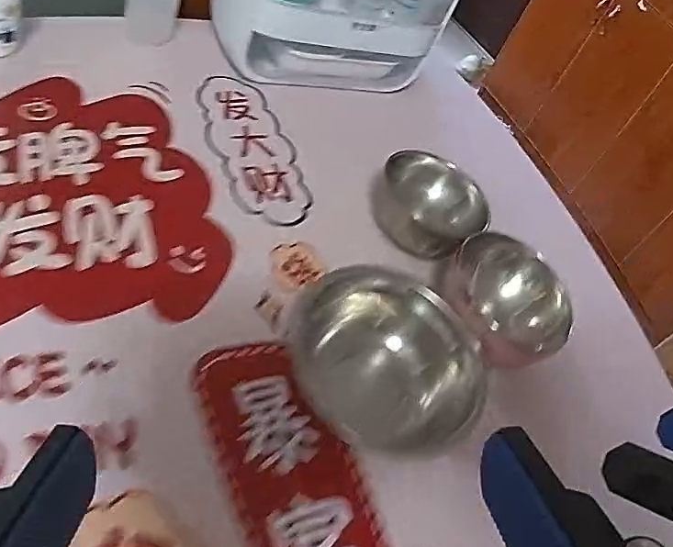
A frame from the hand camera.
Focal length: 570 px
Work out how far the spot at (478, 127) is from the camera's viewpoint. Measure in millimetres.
Somewhere near 755 millimetres.

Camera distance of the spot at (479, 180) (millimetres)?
It's roughly 666 millimetres from the lens.

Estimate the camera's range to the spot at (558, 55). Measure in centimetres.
It's about 203.5 centimetres away.

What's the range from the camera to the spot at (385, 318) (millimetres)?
It's 445 millimetres away.

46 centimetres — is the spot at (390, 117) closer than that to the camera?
No

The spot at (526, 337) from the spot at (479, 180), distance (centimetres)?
Roughly 26.0 centimetres in a straight line.

